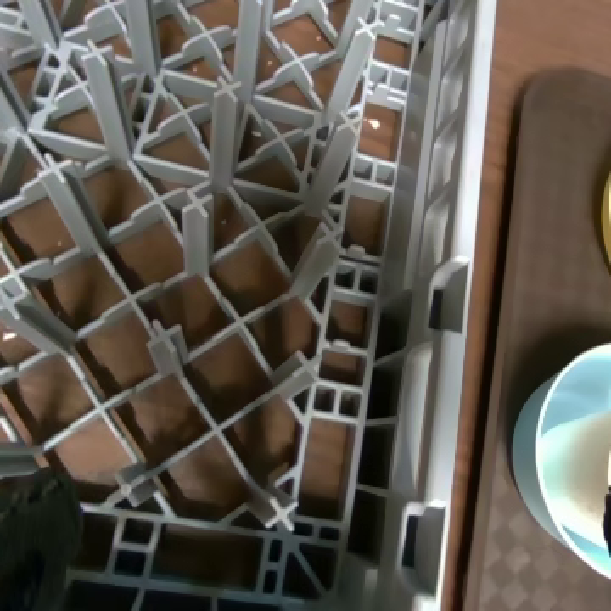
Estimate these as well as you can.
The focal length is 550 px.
Question: Which half, bottom or top, does the dish rack at [131, 279] occupy after the frame is given a three-quarter turn clockwise?
Answer: bottom

Question: If you swept your gaze across the photo from one side edge to the other, which edge, right or left, should you start from to reach the light blue bowl at [601, 382] as late as possible?
Answer: left

